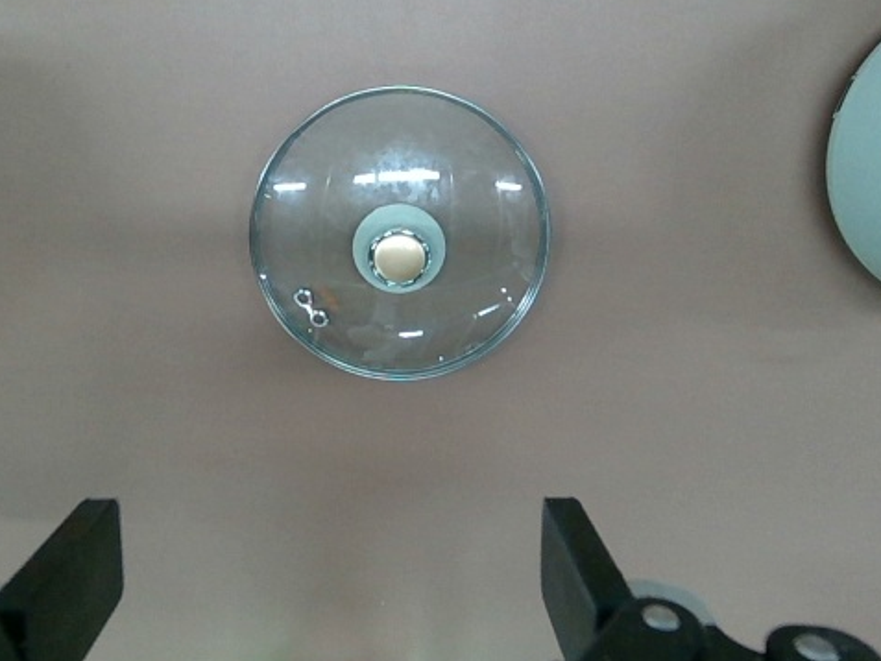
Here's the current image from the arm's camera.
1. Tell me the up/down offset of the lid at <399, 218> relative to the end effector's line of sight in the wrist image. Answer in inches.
1.9 inches up.
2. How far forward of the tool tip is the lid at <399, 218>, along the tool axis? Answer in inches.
14.9 inches.
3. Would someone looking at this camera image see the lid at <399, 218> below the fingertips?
No.
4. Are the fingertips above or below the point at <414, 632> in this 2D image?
Above.
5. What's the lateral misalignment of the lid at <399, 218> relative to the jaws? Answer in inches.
1.0 inches to the right.
